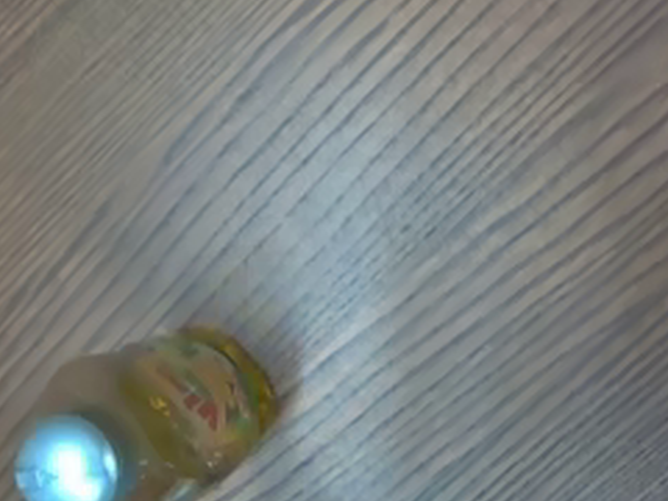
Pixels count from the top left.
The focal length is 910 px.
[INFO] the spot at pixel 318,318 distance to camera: 40.3 cm
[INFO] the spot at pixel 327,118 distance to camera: 40.3 cm
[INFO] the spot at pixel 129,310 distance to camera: 41.5 cm
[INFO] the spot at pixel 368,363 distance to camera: 40.0 cm
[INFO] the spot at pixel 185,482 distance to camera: 32.1 cm
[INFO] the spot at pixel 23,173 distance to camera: 42.2 cm
